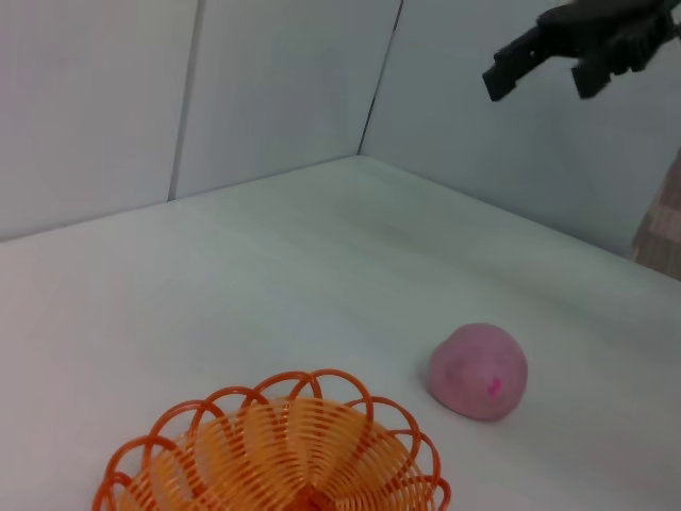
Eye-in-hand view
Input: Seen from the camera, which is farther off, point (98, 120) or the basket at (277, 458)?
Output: point (98, 120)
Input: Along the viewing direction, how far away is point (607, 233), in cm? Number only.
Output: 85.8
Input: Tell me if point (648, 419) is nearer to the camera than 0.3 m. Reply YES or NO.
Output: NO.
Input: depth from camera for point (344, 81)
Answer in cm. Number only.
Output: 85.1
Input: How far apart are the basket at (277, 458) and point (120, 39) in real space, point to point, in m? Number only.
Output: 0.355
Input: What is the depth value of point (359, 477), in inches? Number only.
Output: 13.3
